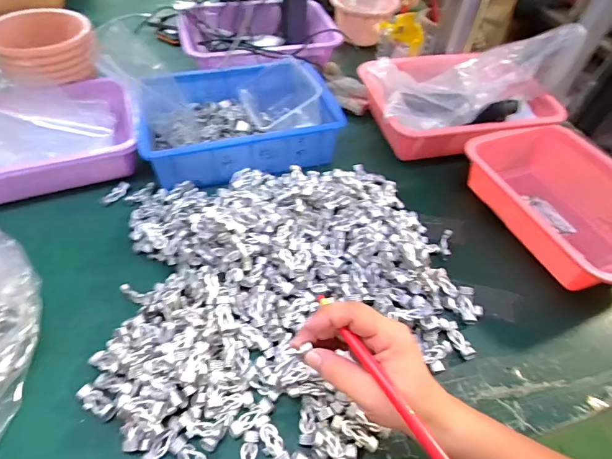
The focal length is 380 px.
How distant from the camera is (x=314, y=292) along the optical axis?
42.7cm

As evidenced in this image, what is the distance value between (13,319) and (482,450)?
18.00 inches

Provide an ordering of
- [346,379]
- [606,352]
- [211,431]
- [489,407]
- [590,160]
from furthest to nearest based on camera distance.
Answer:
[590,160] > [606,352] > [489,407] > [211,431] > [346,379]

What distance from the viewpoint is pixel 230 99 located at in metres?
0.667

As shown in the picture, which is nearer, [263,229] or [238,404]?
[238,404]

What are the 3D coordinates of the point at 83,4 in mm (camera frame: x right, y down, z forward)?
(-593, -601, 1011)

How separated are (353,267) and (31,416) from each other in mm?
360

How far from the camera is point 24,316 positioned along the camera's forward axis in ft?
1.330

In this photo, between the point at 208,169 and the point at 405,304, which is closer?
the point at 405,304

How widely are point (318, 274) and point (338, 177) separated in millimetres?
133

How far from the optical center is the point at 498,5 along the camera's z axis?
1538mm

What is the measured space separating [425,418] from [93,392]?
31.9 centimetres

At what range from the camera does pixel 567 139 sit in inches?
24.40

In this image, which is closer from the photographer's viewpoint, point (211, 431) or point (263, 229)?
point (211, 431)

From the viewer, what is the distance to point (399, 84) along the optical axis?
623mm

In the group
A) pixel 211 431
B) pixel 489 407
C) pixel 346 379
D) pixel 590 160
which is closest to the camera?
pixel 346 379

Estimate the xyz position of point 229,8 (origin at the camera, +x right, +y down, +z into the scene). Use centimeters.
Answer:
(-16.2, -46.5, 79.9)

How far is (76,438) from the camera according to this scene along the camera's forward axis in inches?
14.46

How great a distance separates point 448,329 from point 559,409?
131 mm

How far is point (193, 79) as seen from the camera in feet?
2.031

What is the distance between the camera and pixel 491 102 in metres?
0.567

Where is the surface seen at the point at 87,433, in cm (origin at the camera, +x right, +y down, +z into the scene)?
(-21.3, 19.9, 37.0)

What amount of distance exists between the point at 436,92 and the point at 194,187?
1.295 ft
